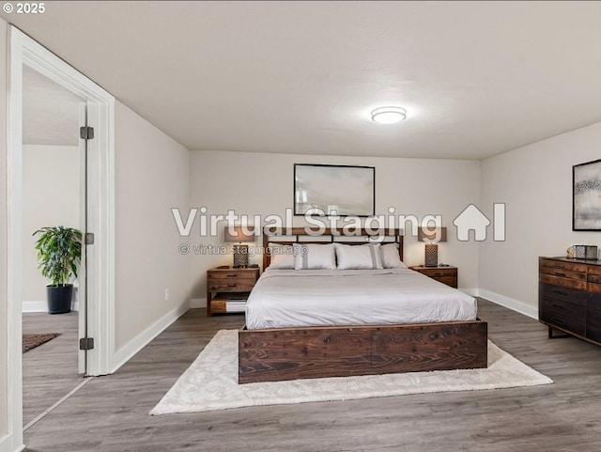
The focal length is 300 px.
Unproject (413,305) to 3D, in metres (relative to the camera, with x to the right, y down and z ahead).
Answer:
(1.00, 0.70, 2.67)

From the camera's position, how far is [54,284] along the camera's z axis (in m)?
4.35

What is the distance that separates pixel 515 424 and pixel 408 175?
3917 millimetres

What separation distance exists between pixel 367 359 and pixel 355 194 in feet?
9.85

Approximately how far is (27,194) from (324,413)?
524 cm

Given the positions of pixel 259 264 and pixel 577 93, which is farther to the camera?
pixel 259 264

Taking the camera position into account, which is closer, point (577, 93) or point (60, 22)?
point (60, 22)

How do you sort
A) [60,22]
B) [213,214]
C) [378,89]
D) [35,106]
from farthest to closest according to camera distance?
[213,214]
[35,106]
[378,89]
[60,22]

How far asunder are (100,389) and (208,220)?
9.18 ft

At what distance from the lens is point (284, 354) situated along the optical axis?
8.13 feet

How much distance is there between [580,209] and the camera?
11.6 feet

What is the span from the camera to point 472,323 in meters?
2.64

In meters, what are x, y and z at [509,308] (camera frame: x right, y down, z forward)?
(3.18, 1.26, 4.59)

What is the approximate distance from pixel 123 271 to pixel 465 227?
17.1 ft

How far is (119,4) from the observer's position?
1509 millimetres

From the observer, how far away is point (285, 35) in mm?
1756

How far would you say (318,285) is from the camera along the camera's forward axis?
3.10 metres

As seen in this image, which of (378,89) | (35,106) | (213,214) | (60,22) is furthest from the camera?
(213,214)

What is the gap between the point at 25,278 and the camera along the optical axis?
4.50 metres

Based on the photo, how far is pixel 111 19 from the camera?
163cm

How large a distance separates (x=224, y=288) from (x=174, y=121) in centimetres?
228

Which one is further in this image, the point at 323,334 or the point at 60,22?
the point at 323,334

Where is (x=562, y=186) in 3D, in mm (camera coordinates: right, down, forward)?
(3296, -495, 3795)
